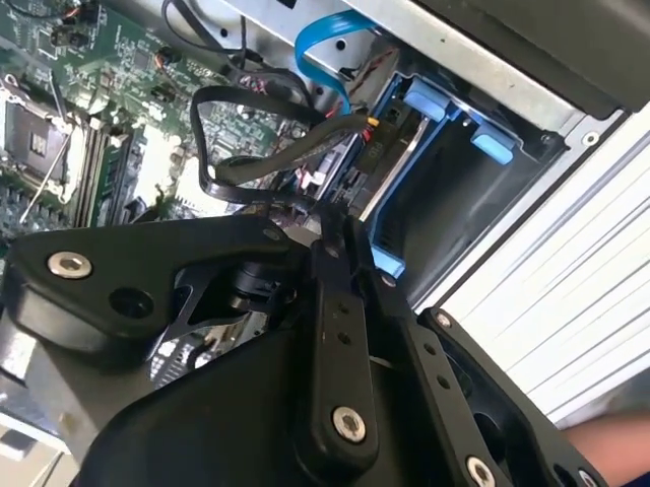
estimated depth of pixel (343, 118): 6.1 in
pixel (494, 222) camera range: 6.6 in
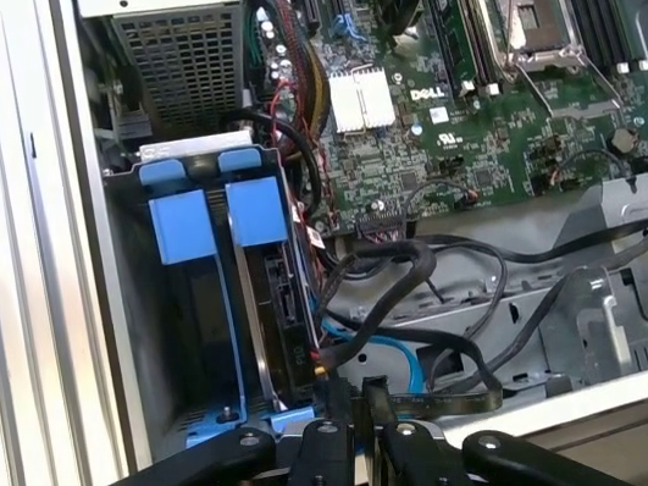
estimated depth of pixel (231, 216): 7.5 in
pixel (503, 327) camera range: 10.3 in
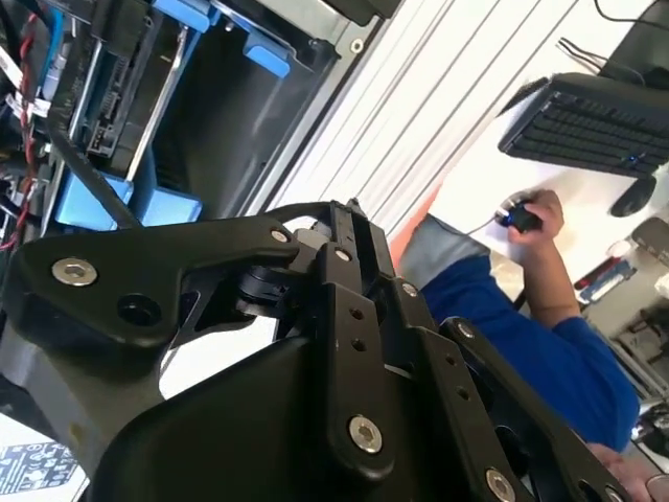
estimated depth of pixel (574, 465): 3.3 in
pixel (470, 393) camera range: 3.4 in
